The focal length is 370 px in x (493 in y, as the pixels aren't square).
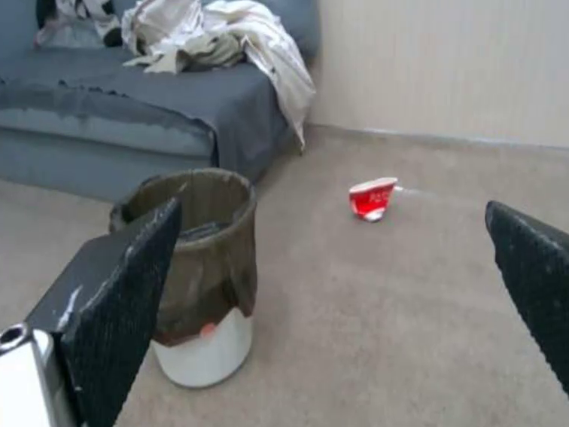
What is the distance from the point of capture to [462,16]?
53.78 inches

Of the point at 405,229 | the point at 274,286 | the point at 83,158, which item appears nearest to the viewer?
the point at 274,286

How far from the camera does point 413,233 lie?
1032 millimetres

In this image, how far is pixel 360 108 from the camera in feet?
5.284

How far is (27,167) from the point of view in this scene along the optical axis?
4.504 ft

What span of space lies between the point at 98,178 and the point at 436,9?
51.11 inches

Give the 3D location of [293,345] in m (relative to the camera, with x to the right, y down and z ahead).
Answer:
(0.020, 0.203, 0.758)

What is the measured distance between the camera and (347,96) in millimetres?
1613

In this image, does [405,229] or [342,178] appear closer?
[405,229]

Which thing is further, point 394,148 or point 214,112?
point 394,148

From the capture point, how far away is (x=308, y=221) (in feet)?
3.634

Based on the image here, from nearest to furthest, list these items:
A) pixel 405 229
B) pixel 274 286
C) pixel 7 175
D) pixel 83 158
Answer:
1. pixel 274 286
2. pixel 405 229
3. pixel 83 158
4. pixel 7 175

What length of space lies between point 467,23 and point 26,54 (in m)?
1.794

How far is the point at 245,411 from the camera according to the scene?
0.650m

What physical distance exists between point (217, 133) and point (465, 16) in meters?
1.012

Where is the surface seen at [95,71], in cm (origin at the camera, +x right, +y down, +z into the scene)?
(-65.8, -37.3, 131.3)

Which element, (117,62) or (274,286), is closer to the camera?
(274,286)

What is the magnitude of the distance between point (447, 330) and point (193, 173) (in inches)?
22.72

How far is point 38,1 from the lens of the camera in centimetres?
173.3

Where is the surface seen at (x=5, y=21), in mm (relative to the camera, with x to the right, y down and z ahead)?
(-1203, -623, 1624)

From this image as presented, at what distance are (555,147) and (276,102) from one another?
3.553ft

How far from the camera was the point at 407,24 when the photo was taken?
143.8cm

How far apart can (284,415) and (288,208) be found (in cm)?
59.0
